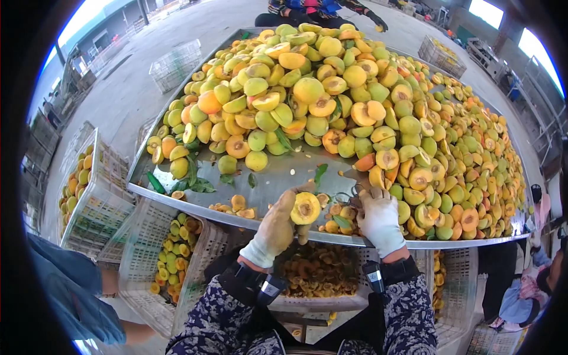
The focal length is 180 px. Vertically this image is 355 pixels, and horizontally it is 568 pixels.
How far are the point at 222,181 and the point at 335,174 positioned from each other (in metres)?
0.297

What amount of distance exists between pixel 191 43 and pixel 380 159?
2.087 metres

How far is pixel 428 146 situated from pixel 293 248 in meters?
0.597

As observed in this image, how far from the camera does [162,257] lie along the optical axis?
0.631 metres

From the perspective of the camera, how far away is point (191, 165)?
1.476ft

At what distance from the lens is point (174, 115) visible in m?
0.468

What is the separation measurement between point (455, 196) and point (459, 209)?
45 mm

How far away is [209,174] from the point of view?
459 mm

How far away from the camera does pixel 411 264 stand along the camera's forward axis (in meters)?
0.278

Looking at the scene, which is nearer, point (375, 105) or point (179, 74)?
point (375, 105)

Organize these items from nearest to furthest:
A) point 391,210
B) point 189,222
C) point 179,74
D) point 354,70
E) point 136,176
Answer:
1. point 391,210
2. point 354,70
3. point 136,176
4. point 189,222
5. point 179,74

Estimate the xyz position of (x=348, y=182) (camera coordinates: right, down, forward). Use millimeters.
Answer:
(128, 8, 458)

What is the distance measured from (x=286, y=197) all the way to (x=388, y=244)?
0.209m

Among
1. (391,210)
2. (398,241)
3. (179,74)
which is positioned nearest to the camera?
(398,241)

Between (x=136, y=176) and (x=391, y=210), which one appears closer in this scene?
(x=391, y=210)

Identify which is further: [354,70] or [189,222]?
[189,222]

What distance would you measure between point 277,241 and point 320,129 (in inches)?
11.44

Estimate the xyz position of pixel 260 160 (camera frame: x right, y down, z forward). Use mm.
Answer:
(-97, -48, 451)

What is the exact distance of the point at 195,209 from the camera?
37.0 cm

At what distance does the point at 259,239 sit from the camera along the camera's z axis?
27.7cm

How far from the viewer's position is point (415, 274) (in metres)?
0.260

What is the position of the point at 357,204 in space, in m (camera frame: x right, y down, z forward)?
(0.136, 0.056, 0.403)

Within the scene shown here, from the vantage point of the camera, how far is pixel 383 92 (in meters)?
0.404
